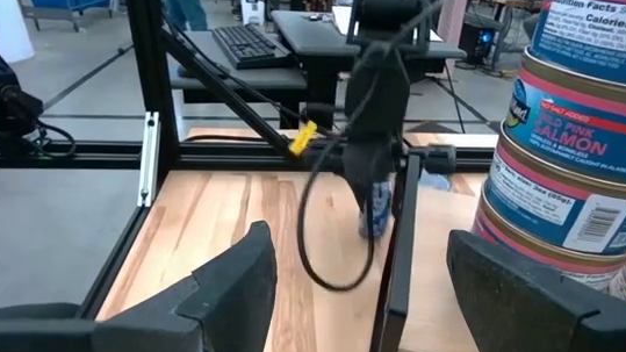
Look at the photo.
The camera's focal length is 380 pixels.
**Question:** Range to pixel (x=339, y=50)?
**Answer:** 37.0 inches

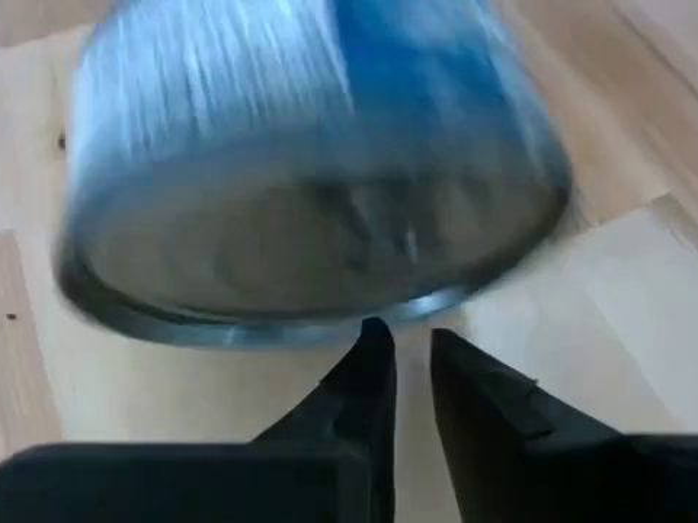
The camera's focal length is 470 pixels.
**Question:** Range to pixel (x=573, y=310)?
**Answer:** 5.0 inches

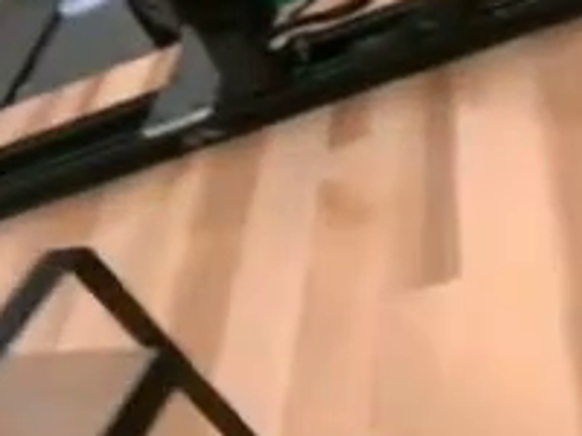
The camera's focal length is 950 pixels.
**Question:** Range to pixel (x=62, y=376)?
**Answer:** 10.2 inches

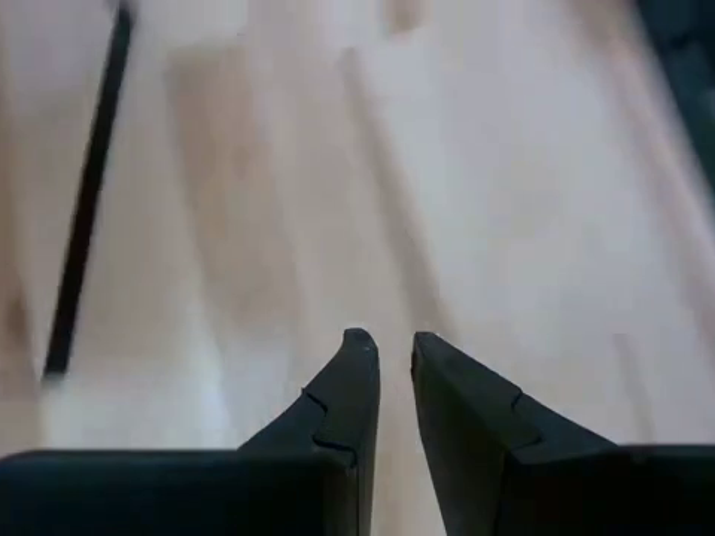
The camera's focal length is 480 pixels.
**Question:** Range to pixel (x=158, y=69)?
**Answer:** 10.2 inches

